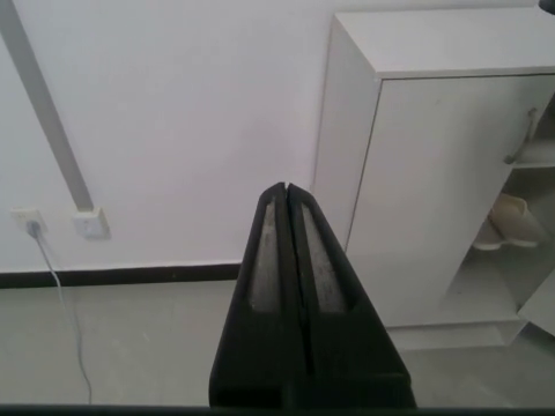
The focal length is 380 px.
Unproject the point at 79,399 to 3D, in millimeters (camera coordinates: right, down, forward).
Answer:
(-456, 440, 836)

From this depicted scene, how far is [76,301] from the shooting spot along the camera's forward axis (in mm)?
1044

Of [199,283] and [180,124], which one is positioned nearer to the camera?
[180,124]

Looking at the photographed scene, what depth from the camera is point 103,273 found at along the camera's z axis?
3.443ft

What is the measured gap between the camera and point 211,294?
1.081 metres

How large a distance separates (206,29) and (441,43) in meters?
0.380

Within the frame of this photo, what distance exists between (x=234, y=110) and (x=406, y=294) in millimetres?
516

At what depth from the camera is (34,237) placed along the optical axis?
925 mm

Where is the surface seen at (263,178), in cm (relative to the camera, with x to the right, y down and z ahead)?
(-3.6, -6.9, 88.7)

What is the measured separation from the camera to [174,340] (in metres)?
0.981

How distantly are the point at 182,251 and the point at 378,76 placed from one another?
29.01 inches

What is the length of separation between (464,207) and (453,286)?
419 millimetres

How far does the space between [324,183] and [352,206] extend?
18.5 centimetres

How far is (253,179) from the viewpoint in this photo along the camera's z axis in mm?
889

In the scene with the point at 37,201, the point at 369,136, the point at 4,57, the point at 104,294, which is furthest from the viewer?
the point at 104,294

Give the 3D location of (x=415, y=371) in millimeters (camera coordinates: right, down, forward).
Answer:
(339, 403, 948)

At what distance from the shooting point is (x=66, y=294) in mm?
1061

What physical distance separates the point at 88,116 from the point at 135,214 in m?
0.274

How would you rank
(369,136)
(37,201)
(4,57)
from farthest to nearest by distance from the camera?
(37,201)
(4,57)
(369,136)

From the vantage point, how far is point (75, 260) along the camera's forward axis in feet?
3.325

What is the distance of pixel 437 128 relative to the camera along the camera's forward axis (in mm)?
518

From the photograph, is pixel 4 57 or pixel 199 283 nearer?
pixel 4 57

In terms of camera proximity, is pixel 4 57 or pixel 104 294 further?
pixel 104 294
